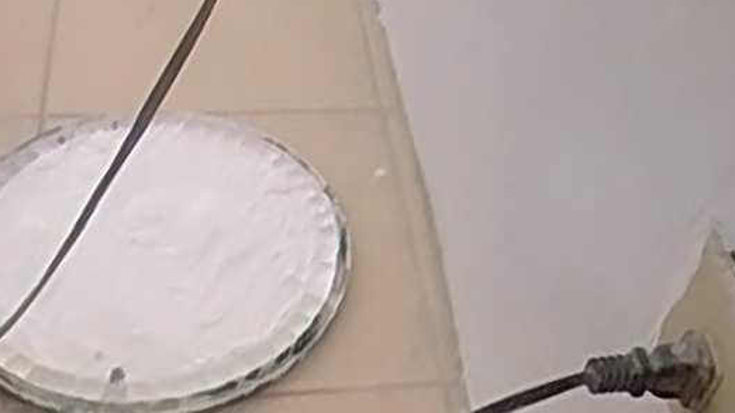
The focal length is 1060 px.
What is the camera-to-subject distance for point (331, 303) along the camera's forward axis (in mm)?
811

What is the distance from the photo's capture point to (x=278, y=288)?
826mm

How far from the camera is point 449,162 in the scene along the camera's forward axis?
46.11 inches

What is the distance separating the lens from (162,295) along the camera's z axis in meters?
0.808

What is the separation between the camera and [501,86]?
101.3 centimetres

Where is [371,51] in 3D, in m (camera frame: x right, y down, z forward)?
(0.004, -0.162, 1.097)

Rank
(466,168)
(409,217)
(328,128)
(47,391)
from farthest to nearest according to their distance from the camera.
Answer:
(466,168)
(328,128)
(409,217)
(47,391)

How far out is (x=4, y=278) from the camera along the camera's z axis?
0.781m

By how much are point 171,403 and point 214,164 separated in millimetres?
265

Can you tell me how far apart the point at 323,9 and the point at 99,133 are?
1.098 ft

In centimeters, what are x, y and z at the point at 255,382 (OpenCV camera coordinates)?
(-7.8, 12.3, 74.3)

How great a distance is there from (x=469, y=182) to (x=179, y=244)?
0.433 meters

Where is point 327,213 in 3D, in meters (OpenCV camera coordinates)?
(-0.033, 0.006, 0.862)

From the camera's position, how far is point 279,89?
1.096m

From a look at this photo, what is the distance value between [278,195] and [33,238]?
0.205m

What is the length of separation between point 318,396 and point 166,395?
0.106 meters

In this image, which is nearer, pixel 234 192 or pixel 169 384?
pixel 169 384

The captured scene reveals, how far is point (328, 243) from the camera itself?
844 millimetres

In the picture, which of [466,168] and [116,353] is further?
[466,168]

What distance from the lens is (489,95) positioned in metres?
1.044

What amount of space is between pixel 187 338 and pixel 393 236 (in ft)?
0.758

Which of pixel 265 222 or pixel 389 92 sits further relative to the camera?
pixel 389 92

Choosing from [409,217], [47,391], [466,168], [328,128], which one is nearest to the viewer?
[47,391]
